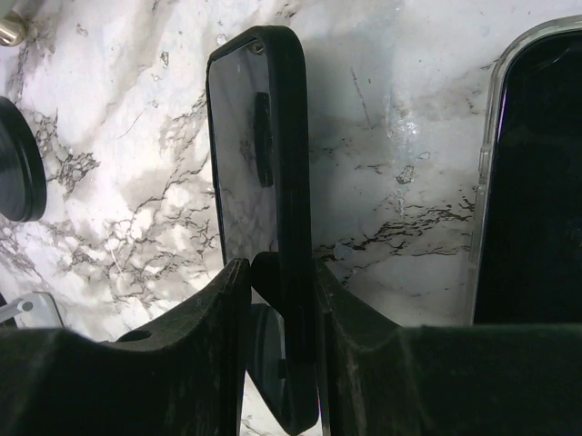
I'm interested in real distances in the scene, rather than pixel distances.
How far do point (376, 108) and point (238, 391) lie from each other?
109 millimetres

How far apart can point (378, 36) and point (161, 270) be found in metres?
0.191

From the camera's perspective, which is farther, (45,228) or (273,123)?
(45,228)

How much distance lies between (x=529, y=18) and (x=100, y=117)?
23.3 centimetres

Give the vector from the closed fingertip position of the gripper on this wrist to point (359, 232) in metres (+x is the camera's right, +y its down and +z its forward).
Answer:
(0.033, -0.014, -0.002)

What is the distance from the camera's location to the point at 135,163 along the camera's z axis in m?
0.223

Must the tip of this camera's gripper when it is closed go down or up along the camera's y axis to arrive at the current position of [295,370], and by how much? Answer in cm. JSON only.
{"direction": "down", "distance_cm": 3.3}

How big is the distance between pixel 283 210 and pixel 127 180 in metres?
0.159

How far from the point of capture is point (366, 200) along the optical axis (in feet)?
0.464

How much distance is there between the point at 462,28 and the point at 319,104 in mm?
55

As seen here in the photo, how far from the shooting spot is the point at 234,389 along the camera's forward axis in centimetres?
10.9

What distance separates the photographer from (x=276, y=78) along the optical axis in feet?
0.354

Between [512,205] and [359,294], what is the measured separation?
0.072 metres

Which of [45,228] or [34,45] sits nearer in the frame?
[34,45]

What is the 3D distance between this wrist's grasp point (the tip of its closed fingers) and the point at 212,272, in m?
0.073

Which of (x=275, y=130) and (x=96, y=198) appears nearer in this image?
(x=275, y=130)

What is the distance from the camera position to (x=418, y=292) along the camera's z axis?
0.458 ft

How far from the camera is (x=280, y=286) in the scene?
0.406ft

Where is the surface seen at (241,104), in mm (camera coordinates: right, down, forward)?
(-19, -43, 132)

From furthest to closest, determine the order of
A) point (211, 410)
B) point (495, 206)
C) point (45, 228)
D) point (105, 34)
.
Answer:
point (45, 228) > point (105, 34) > point (495, 206) > point (211, 410)

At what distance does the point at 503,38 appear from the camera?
0.104m

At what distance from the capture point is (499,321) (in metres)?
0.116

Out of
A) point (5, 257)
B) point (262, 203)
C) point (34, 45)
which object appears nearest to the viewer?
point (262, 203)

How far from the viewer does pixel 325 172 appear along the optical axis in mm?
148

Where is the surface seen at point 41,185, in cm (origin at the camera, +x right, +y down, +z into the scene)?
(-21.5, -3.0, 30.1)

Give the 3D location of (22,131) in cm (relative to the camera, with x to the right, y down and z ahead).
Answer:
(-22.3, -7.3, 28.9)

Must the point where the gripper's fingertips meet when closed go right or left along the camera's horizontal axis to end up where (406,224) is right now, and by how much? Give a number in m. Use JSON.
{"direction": "right", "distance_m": 0.048}
